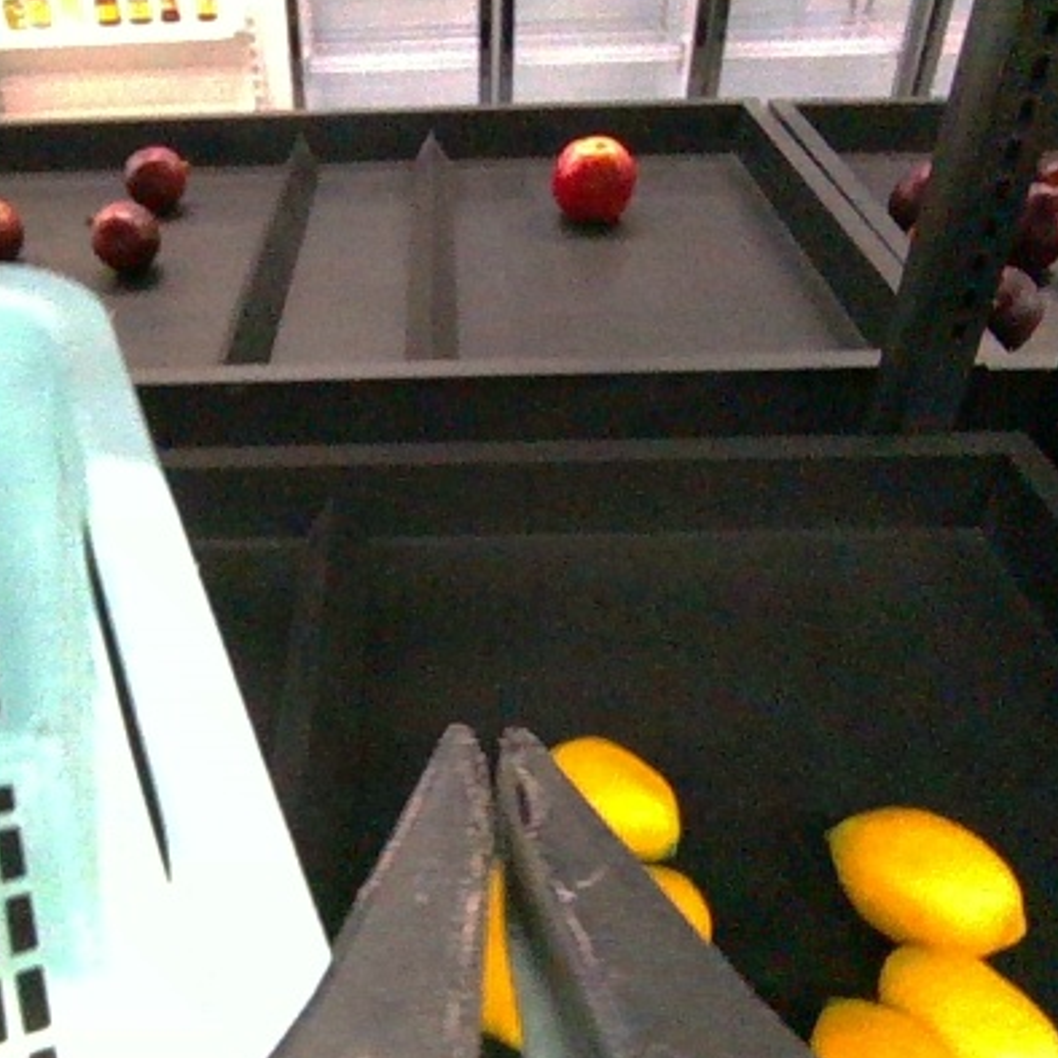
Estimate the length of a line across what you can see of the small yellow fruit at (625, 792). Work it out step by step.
Actual size ≈ 7.6 cm
Edges: (574, 741), (675, 842)
Size in the image = √((675 - 574)² + (842 - 741)²) = 143 px
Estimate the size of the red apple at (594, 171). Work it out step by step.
Actual size ≈ 9.2 cm
Edges: (594, 135), (594, 221)
Size in the image = 221 - 135 = 86 px
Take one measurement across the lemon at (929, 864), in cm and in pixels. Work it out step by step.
Actual size ≈ 6.4 cm
Edges: (916, 941), (938, 817)
Size in the image = √((938 - 916)² + (941 - 817)²) = 126 px
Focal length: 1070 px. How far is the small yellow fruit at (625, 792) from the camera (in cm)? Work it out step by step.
Distance from the camera = focal length · actual size / size in the image = 1070 · 7.6 / 143 = 56.9 cm
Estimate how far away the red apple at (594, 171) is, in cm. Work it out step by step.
Distance from the camera = focal length · actual size / size in the image = 1070 · 9.2 / 86 = 114.5 cm
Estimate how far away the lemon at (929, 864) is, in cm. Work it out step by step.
Distance from the camera = focal length · actual size / size in the image = 1070 · 6.4 / 126 = 54.3 cm
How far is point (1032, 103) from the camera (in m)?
0.656
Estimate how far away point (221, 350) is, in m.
0.962
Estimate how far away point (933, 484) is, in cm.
78.6
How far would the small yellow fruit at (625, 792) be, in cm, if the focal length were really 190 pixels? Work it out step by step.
Distance from the camera = focal length · actual size / size in the image = 190 · 7.6 / 143 = 10.1 cm
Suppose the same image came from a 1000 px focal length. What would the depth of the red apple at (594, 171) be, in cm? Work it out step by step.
Distance from the camera = focal length · actual size / size in the image = 1000 · 9.2 / 86 = 107.0 cm
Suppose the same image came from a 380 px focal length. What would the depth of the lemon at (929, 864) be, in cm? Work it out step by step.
Distance from the camera = focal length · actual size / size in the image = 380 · 6.4 / 126 = 19.3 cm
